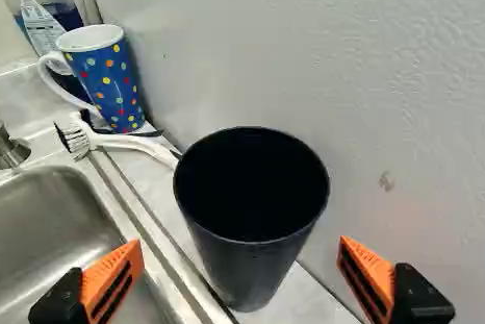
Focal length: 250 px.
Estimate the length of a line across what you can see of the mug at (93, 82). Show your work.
Real size ≈ 12.6 cm
Opposite edges: (56, 93), (134, 71)
Size in the image = √((134 − 56)² + (93 − 71)²) = 81 px
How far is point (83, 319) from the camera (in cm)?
11.4
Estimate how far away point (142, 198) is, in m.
0.340
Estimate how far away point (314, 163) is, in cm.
15.0
